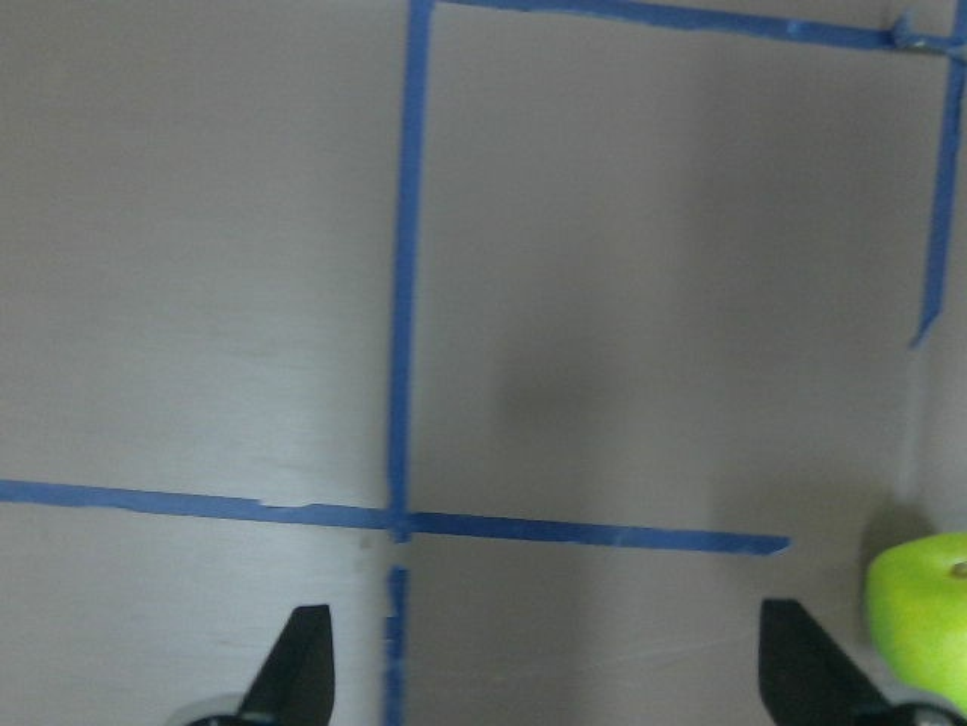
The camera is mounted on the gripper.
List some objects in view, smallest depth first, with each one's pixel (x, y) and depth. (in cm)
1. green apple: [916, 592], 28.7 cm
2. blue tape: [420, 41], 31.1 cm
3. blue tape: [21, 492], 32.0 cm
4. blue tape: [943, 201], 32.4 cm
5. blue tape: [440, 524], 32.8 cm
6. blue tape: [398, 577], 32.9 cm

